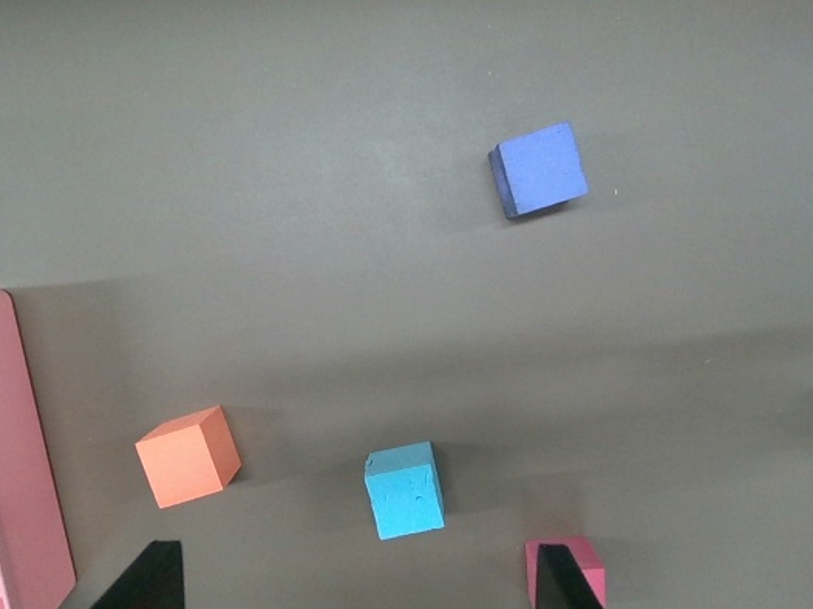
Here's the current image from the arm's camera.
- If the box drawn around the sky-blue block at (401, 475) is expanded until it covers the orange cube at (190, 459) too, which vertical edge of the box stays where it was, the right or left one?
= right
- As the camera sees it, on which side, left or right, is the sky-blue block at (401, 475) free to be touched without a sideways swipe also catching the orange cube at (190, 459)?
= right
